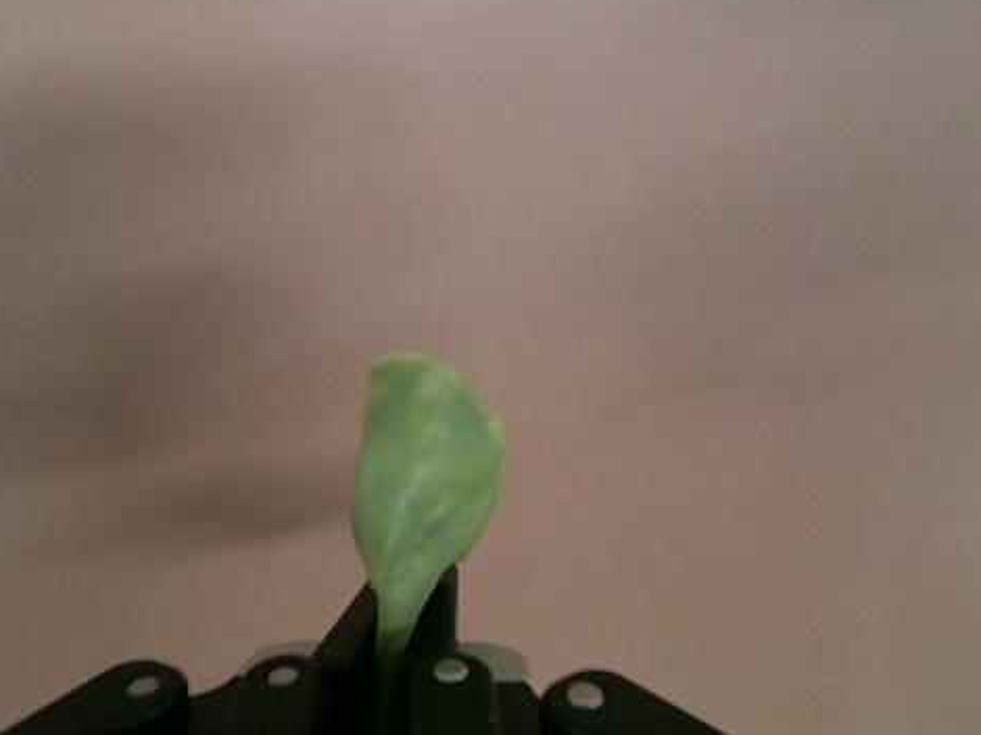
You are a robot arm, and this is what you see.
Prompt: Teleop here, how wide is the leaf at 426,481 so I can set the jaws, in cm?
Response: 2.5 cm.

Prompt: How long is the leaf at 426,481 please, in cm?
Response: 5.2 cm.

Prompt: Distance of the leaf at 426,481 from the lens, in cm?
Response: 14.4 cm.

